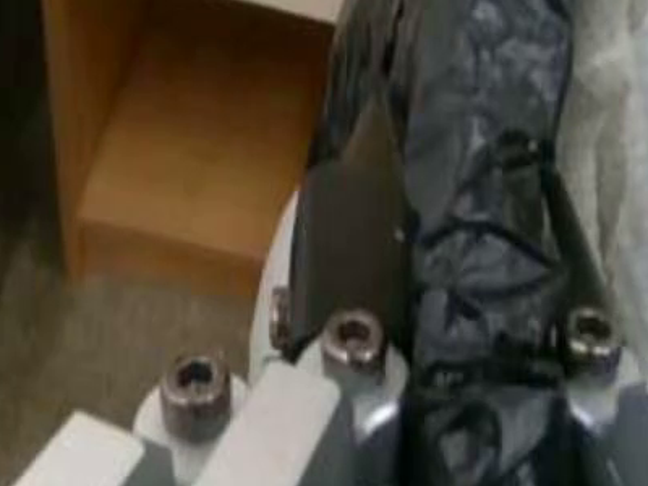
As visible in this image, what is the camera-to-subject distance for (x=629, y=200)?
11.3cm

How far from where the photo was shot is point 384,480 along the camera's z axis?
0.096 meters

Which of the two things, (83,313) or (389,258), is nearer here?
(389,258)

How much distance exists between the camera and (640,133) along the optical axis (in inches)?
4.21

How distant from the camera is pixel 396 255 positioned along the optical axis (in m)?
0.104

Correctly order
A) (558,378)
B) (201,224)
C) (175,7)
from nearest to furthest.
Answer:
1. (558,378)
2. (201,224)
3. (175,7)

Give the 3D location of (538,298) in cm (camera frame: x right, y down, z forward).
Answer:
(2.6, 0.5, 9.7)

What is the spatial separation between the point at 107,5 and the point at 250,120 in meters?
0.170

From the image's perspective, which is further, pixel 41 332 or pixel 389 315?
pixel 41 332

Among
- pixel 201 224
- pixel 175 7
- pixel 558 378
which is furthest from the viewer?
pixel 175 7

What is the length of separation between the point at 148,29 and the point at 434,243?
71.7 cm

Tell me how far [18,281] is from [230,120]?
0.215 m

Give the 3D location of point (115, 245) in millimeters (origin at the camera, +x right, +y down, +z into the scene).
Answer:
(-182, 1, 693)

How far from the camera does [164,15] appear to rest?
2.574 ft

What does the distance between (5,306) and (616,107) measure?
668 millimetres

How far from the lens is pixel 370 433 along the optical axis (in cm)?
9.2

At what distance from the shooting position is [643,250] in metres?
0.118

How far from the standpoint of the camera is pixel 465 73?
0.324ft

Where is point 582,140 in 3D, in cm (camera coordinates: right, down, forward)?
(3.6, -1.1, 10.8)

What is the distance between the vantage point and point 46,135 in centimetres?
78.1

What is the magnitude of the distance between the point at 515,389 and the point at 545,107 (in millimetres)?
27

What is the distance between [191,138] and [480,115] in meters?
0.644

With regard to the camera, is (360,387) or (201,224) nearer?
(360,387)
